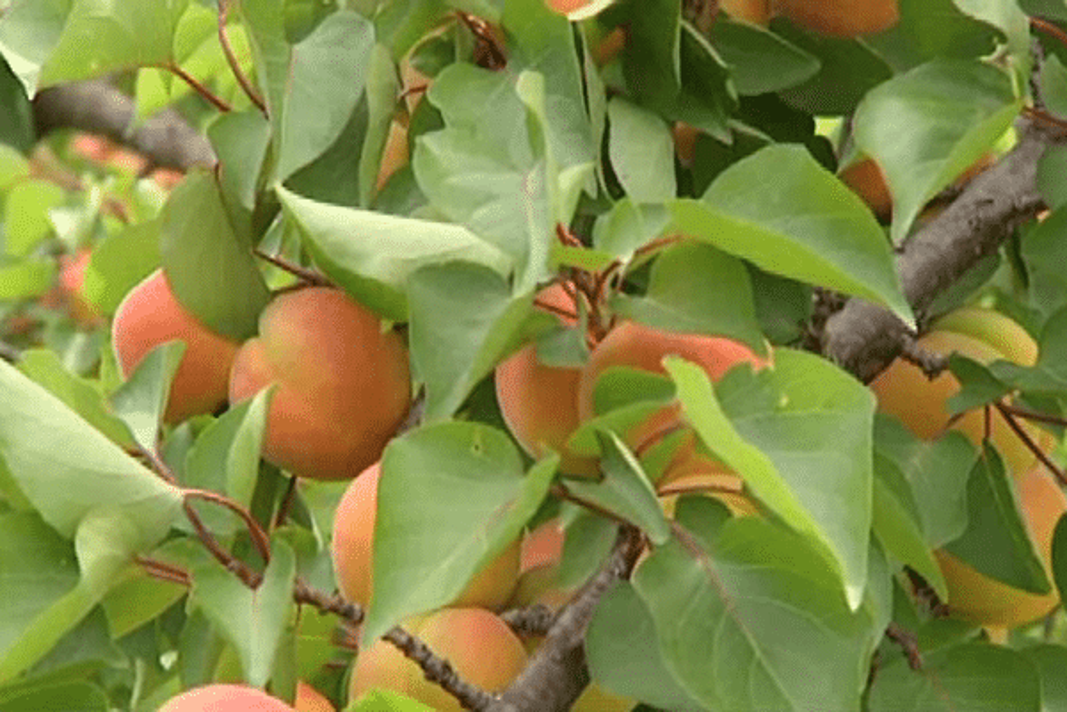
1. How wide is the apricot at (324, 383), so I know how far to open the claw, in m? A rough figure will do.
Around 0.05 meters
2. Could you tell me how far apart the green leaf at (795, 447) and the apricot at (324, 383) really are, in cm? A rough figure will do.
Around 17 centimeters
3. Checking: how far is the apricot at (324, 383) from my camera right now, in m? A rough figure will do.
Around 0.85 meters
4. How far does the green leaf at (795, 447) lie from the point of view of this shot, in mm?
Around 728 millimeters
